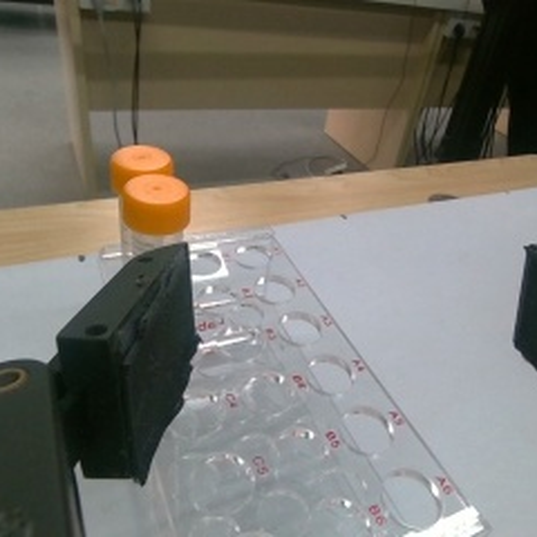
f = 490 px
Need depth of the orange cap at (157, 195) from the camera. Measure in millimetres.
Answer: around 149 millimetres
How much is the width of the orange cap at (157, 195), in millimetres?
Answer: around 20 millimetres
